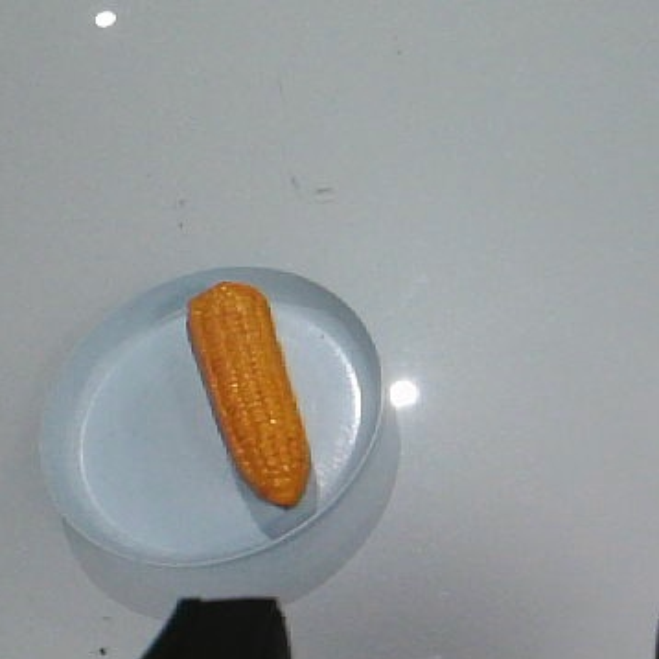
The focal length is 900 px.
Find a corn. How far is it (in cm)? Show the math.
Position in the image: (229, 319)
Edge pixels: (213, 407), (289, 385)
Apparent size = sqrt((289 - 213)**2 + (407 - 385)**2) = 79 px
Physical size ~ 3.9 cm
Depth = focal length * physical size / apparent size = 900 * 3.9 / 79 = 44.4 cm
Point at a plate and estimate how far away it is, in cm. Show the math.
Position in the image: (144, 481)
Edge pixels: (41, 462), (379, 373)
Apparent size = sqrt((379 - 41)**2 + (462 - 373)**2) = 350 px
Physical size ~ 18.3 cm
Depth = focal length * physical size / apparent size = 900 * 18.3 / 350 = 47.1 cm
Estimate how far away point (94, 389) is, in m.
0.511
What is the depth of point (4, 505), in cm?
48.6
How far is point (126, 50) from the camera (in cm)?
65.7
